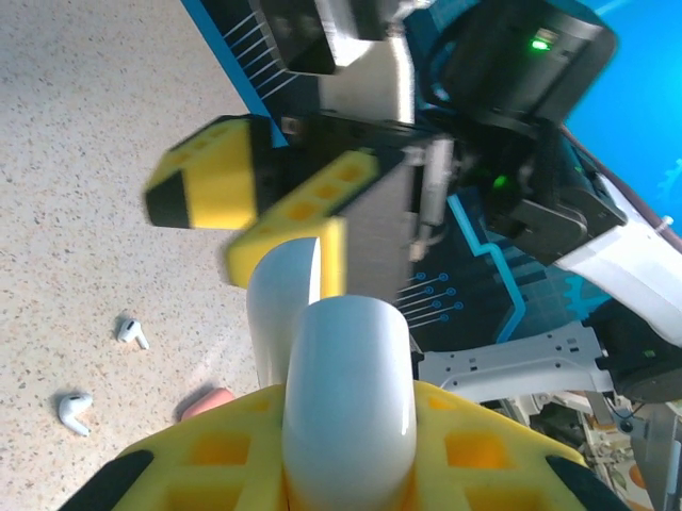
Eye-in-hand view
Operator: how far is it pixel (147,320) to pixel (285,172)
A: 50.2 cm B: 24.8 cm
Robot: B
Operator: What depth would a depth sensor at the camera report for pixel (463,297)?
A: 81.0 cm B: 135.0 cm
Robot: A
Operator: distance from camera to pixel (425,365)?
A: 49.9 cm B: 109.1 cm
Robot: A
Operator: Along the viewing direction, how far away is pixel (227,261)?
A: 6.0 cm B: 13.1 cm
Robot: B
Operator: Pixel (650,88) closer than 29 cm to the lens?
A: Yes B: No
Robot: B
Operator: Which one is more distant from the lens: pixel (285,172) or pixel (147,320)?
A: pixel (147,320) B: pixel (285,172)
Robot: A
